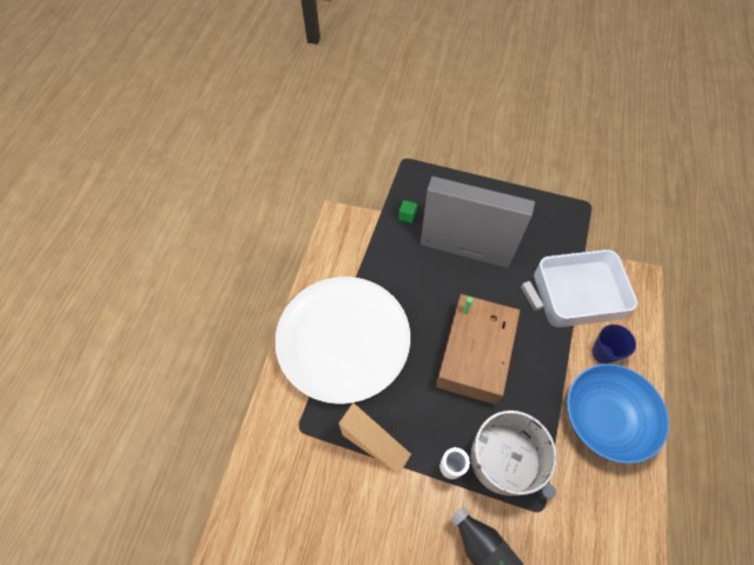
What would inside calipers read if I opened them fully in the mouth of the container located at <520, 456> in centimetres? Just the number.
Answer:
12.1
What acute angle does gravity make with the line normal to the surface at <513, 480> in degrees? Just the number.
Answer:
0
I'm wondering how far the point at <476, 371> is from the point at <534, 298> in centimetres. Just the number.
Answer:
21.7
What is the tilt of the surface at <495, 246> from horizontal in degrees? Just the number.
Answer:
90
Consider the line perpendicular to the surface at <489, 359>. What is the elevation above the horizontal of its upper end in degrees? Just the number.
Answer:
90
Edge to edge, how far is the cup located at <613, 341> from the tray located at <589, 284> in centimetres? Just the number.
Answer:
3.4
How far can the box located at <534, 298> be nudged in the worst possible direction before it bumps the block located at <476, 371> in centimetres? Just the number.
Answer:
5.3
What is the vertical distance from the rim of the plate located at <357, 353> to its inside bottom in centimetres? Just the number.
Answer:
2.2
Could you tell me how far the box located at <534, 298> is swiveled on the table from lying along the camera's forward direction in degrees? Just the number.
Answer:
19
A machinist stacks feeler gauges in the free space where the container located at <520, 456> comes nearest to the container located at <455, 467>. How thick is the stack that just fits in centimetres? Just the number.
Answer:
1.0
